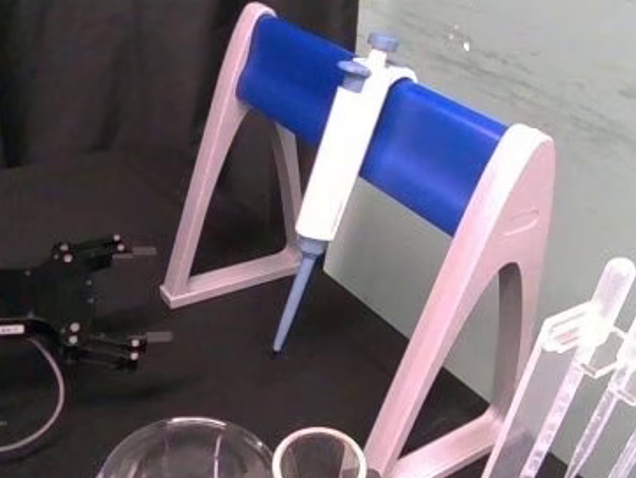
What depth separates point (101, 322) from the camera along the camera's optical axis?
24.36 inches

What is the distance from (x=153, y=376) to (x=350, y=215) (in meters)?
0.607

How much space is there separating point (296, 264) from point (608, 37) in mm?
396

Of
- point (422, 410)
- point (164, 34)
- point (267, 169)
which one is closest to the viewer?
point (422, 410)

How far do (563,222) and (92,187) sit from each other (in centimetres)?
56.3

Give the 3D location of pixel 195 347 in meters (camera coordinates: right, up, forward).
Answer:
(-0.110, -0.097, 0.611)

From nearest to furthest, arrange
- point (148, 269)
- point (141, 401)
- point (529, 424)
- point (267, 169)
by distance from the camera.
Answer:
point (529, 424) < point (141, 401) < point (148, 269) < point (267, 169)

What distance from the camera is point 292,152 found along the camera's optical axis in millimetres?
653

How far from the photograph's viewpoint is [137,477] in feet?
1.236

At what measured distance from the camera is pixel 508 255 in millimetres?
418

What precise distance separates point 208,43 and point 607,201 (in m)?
0.524

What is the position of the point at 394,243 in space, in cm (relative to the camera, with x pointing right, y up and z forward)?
(11.4, -0.8, 106.8)

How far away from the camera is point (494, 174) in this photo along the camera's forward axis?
1.267 ft

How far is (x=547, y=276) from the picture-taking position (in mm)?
870

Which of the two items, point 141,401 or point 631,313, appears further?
point 631,313

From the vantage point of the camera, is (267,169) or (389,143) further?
(267,169)

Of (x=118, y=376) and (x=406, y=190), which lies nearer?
(x=406, y=190)

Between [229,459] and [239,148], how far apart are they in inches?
26.22

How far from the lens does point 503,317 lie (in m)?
0.482

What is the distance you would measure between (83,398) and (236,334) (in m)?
0.154

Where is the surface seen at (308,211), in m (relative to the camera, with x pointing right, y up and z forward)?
(-0.007, 0.018, 0.470)

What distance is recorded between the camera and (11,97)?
0.822m

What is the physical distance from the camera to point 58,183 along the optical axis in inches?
32.77
